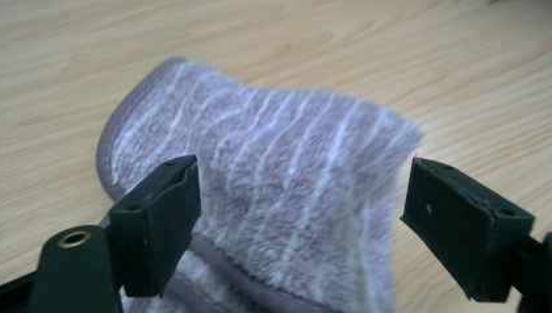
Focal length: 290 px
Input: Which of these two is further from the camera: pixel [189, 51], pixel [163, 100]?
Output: Pixel [189, 51]
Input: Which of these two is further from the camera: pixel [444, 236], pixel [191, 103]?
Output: Pixel [191, 103]
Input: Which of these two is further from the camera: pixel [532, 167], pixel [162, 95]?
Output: Pixel [532, 167]
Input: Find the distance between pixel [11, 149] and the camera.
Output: 7.3 inches
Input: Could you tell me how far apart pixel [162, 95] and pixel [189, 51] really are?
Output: 4.8 inches
